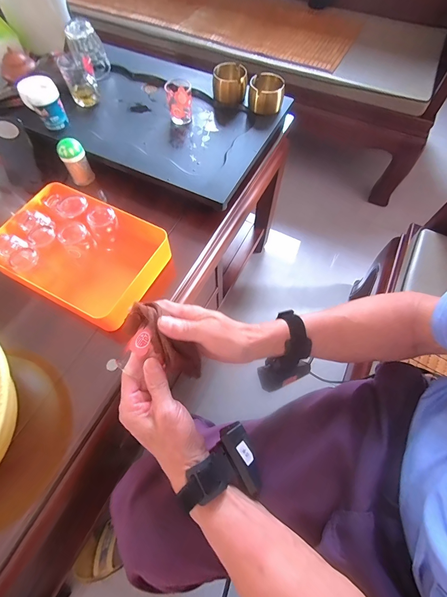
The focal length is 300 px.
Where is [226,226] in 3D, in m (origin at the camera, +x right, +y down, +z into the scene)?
(0.008, -0.162, 0.673)

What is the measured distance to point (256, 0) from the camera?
1231mm

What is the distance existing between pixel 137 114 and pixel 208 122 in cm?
16.5

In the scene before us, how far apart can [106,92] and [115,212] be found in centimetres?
43.7

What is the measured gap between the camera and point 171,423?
1.014 feet

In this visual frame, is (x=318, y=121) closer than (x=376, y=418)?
No

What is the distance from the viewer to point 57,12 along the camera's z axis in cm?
71.9

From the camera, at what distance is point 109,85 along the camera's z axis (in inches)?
30.00

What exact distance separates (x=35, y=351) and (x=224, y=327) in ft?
1.385

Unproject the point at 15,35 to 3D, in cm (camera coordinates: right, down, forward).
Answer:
(-50.1, -63.4, 71.5)

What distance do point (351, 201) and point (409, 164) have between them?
0.249 metres

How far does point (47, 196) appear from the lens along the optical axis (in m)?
0.562

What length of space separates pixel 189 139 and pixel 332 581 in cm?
73.4

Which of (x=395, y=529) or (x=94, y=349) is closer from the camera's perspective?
(x=395, y=529)

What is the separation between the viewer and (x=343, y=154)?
1.234 meters

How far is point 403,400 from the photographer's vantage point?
1.298ft

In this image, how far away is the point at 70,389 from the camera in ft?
1.835

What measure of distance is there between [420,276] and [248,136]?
1.749 ft

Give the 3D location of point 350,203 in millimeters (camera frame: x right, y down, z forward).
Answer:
(580, -433, 1359)

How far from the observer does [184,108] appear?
2.194ft

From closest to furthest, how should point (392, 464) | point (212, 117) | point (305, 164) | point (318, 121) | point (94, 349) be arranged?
point (392, 464) → point (94, 349) → point (212, 117) → point (318, 121) → point (305, 164)

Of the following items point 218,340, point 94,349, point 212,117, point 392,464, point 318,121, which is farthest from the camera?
point 318,121

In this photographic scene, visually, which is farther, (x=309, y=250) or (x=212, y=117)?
(x=309, y=250)
